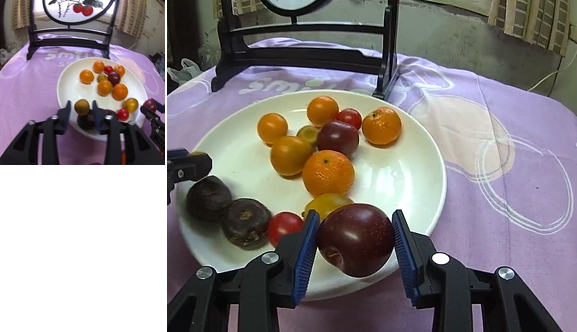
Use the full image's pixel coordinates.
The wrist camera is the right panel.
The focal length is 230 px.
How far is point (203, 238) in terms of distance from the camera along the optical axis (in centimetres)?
13.5

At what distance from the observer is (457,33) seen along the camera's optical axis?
765 mm

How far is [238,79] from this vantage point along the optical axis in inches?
15.43

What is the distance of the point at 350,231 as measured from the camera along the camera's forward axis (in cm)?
9.9

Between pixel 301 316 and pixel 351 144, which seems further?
pixel 351 144

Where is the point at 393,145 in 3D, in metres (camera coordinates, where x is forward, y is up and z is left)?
(0.249, 0.023, -0.024)

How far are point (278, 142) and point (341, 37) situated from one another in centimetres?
91.0

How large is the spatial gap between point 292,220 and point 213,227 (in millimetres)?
78

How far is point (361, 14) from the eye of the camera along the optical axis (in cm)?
81.6

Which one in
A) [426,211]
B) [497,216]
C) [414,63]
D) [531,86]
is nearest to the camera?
[426,211]

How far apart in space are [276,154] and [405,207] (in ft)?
0.42

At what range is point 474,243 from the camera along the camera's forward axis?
176 mm

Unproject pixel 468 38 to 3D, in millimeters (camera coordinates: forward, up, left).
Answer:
(764, 518, -408)

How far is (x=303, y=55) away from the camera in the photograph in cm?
35.9

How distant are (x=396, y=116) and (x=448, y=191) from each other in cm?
9.6

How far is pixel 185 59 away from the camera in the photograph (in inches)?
29.14
